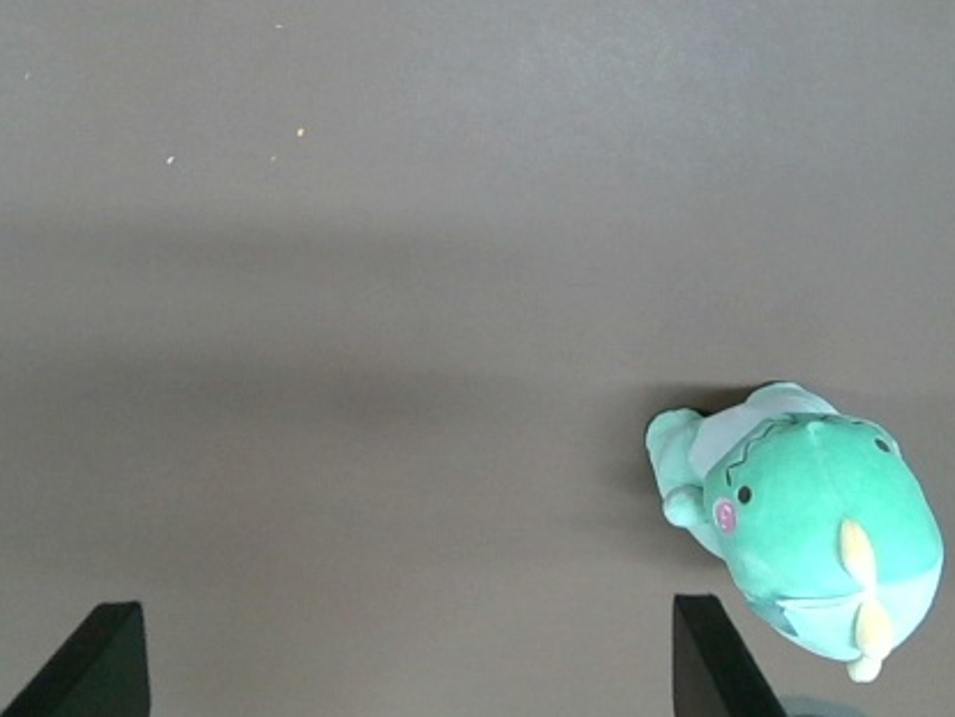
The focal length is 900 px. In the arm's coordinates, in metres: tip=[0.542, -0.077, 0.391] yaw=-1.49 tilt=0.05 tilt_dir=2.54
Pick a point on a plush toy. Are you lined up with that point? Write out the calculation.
Plush toy: at (799, 492)
Going straight down, the gripper lands at: (465, 287)
Offset right in the image ≈ 0.151 m
Offset up in the image ≈ -0.068 m
Image right, in the arm's axes = (cos(yaw), sin(yaw)) = (cos(-1.49), sin(-1.49)) = (0.081, -0.997)
Image up, in the arm's axes = (-sin(yaw), cos(yaw)) = (0.997, 0.081)
Move = offset right × image right + offset up × image up = 0.151 × (0.081, -0.997) + (-0.068) × (0.997, 0.081) = (-0.056, -0.156) m
Goal = tip + move = (0.542, -0.077) + (-0.056, -0.156) = (0.486, -0.233) m
Distance to move = √((-0.056)² + (-0.156)²) = 0.166 m
Lined up (within 0.02 m)? 0.166 ≥ 0.02, so no
